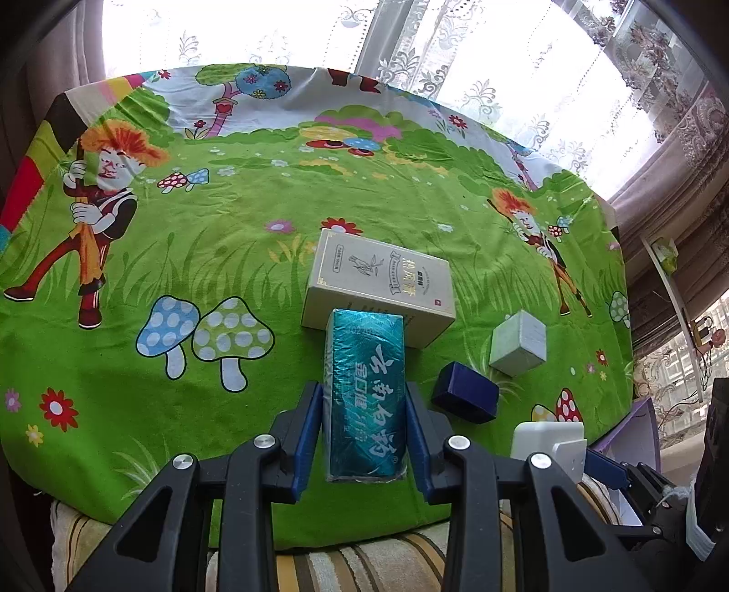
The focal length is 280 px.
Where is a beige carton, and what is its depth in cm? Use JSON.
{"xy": [381, 285], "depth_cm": 17.0}
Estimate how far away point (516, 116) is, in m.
0.482
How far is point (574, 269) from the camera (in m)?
0.378
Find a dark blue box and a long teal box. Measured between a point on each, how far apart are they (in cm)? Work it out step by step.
Dark blue box: at (465, 399), depth ~ 17.8 cm
Long teal box: at (365, 392), depth ~ 10.3 cm
Offset across the image ~ 7.6 cm
Depth offset = 17.8 - 10.3 = 7.5 cm
Straight-line distance = sqrt(offset across the image**2 + depth offset**2) = sqrt(7.6**2 + 7.5**2) = 10.7 cm
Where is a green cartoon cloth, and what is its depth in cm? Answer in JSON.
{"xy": [228, 255], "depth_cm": 20.8}
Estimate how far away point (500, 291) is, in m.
0.278
